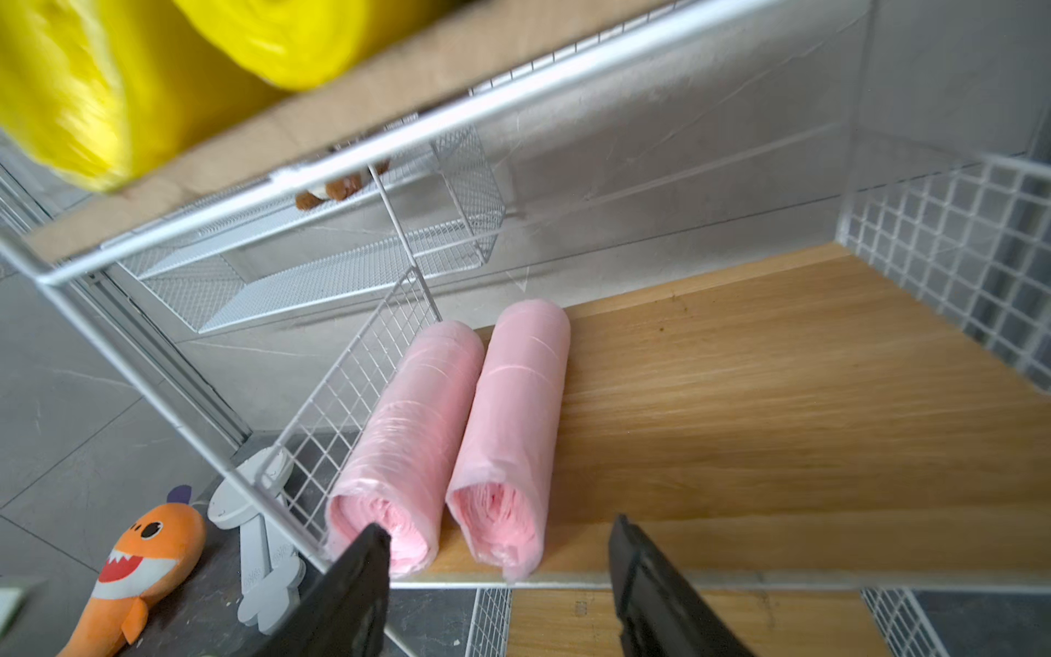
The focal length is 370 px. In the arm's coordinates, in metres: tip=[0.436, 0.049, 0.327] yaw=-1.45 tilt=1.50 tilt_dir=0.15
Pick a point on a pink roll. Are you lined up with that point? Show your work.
Pink roll: at (509, 532)
Where the gripper would land, going straight down: (565, 654)
Error right in the picture ≈ -0.016 m
Error up in the picture ≈ 0.036 m
Picture right, in the arm's axes = (cos(yaw), sin(yaw)) = (cos(-1.45), sin(-1.45)) = (0.121, -0.993)
Picture up, in the arm's axes = (-sin(yaw), cos(yaw)) = (0.993, 0.121)
Move = error right * picture right + error up * picture up = -0.016 * (0.121, -0.993) + 0.036 * (0.993, 0.121) = (0.034, 0.020) m
Target = tip + move = (0.436, 0.049) + (0.034, 0.020) = (0.470, 0.069) m
Distance to move = sqrt(0.034^2 + 0.020^2) = 0.039 m
Lined up (within 0.02 m)? 0.039 >= 0.02, so no
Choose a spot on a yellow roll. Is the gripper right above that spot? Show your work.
Yellow roll: at (297, 42)
Where the gripper would land, going straight down: (565, 654)
Error right in the picture ≈ -0.006 m
Error up in the picture ≈ 0.024 m
Picture right, in the arm's axes = (cos(yaw), sin(yaw)) = (cos(-1.45), sin(-1.45)) = (0.121, -0.993)
Picture up, in the arm's axes = (-sin(yaw), cos(yaw)) = (0.993, 0.121)
Move = error right * picture right + error up * picture up = -0.006 * (0.121, -0.993) + 0.024 * (0.993, 0.121) = (0.023, 0.009) m
Target = tip + move = (0.436, 0.049) + (0.023, 0.009) = (0.459, 0.058) m
Distance to move = sqrt(0.023^2 + 0.009^2) = 0.025 m
Lined up (within 0.02 m)? 0.025 >= 0.02, so no
